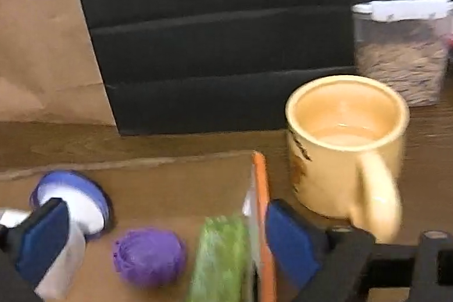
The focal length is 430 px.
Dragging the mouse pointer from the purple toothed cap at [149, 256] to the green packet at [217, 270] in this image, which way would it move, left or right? Right
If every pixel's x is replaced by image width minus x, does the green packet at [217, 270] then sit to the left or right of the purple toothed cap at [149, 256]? Left
